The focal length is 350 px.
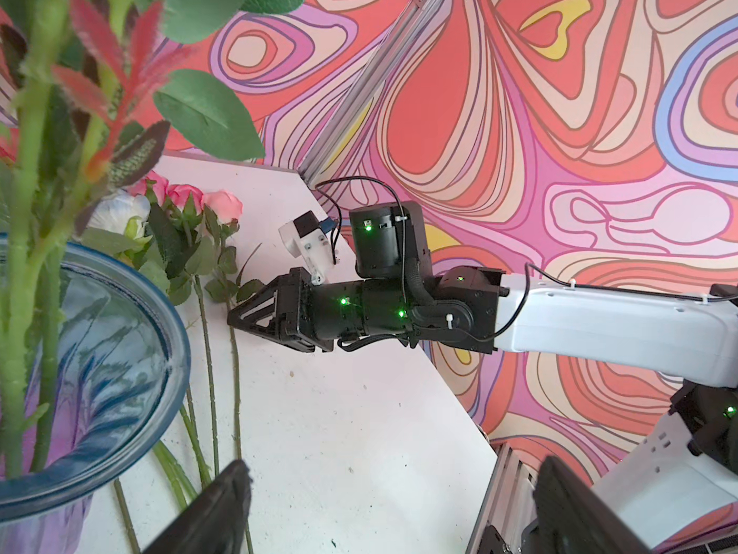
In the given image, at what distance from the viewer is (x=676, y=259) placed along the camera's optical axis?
52.9 centimetres

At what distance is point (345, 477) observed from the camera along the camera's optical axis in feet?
1.416

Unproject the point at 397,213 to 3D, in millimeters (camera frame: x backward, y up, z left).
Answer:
(-331, 56, -28)

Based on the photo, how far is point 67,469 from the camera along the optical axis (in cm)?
12.5

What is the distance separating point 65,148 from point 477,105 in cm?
69.0

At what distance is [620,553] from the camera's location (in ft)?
0.186

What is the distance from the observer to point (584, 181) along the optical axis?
1.914 feet

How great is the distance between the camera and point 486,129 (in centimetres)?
65.8

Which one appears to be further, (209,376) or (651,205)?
(651,205)

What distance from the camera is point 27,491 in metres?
0.111

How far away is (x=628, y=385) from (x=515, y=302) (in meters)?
0.455

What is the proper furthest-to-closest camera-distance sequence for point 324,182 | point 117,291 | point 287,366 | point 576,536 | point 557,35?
point 324,182
point 557,35
point 287,366
point 117,291
point 576,536

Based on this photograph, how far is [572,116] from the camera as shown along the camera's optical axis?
58.1cm

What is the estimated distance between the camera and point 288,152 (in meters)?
0.805

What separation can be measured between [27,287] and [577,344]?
34.7 cm

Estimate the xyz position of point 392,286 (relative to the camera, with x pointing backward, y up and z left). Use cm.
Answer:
(-35.0, -0.9, -2.5)

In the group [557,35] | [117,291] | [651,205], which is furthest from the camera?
[557,35]

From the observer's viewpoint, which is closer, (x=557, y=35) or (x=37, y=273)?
(x=37, y=273)

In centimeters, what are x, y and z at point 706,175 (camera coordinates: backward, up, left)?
(-49.8, 14.3, -50.7)

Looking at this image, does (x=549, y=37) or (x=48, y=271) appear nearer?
(x=48, y=271)

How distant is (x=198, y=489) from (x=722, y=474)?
0.451 metres

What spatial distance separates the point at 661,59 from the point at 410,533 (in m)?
0.730

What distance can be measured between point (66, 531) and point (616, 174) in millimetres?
732
